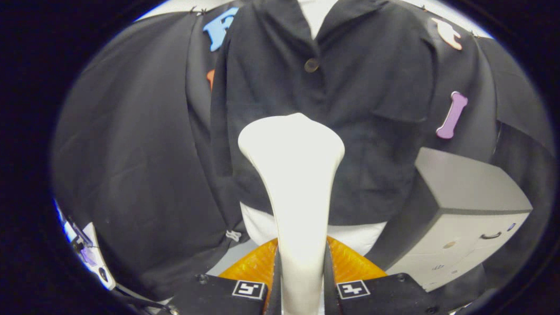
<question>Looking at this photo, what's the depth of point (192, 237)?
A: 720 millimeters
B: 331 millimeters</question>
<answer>A</answer>
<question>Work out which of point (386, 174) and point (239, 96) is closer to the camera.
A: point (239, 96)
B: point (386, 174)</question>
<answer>B</answer>
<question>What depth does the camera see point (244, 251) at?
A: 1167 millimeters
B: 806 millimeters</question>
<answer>B</answer>
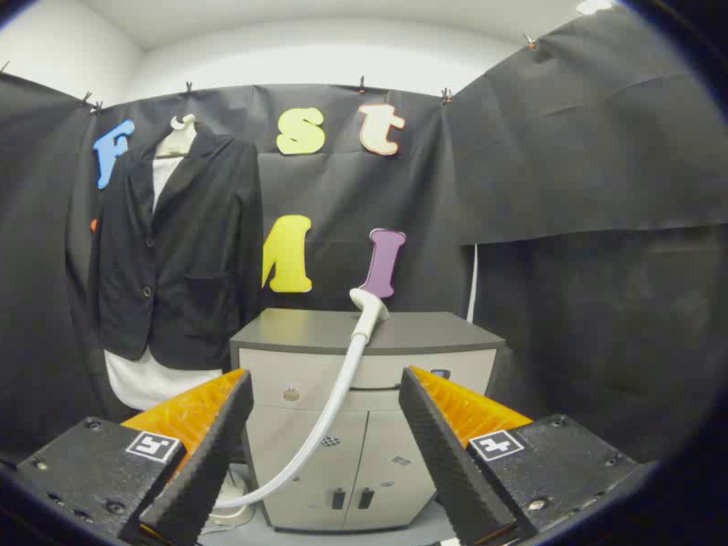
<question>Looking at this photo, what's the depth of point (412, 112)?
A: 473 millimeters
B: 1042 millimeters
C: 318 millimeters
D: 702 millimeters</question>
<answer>B</answer>
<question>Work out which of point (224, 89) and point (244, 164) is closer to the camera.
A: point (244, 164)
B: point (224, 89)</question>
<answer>A</answer>
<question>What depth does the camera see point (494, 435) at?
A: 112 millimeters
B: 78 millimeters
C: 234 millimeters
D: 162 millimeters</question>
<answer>B</answer>
